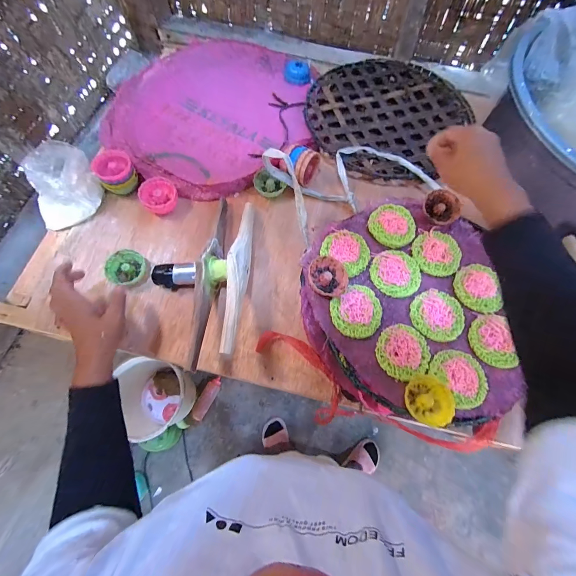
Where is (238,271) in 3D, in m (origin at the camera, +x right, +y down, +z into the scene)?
(-0.072, -0.025, 0.424)

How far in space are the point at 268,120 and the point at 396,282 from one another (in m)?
0.43

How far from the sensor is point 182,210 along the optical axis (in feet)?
1.78

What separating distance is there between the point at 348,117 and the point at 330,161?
10.3 cm

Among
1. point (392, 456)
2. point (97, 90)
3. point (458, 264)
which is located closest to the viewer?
point (458, 264)

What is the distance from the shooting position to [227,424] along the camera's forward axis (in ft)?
4.12

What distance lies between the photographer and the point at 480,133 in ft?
1.09

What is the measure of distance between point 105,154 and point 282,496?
59.2cm

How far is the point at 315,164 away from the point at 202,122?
251 mm

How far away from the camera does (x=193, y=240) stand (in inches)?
20.45

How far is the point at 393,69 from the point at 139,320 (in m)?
0.76

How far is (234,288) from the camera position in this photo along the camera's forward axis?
414 millimetres

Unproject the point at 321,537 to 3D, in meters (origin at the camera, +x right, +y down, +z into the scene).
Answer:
(0.029, 0.214, 0.249)

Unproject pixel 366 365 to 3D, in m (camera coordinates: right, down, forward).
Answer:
(0.111, 0.109, 0.409)

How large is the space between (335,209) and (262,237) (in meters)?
0.15

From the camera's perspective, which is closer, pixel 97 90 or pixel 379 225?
pixel 379 225

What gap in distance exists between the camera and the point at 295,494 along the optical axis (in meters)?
0.30

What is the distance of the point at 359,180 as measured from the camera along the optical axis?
58.6 centimetres

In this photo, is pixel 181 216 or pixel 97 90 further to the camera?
pixel 97 90

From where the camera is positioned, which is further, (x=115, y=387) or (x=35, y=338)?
(x=35, y=338)

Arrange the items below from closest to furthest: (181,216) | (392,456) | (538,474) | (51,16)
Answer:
(538,474), (181,216), (51,16), (392,456)

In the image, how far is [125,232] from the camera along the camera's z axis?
0.52m

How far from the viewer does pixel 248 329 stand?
0.47 meters
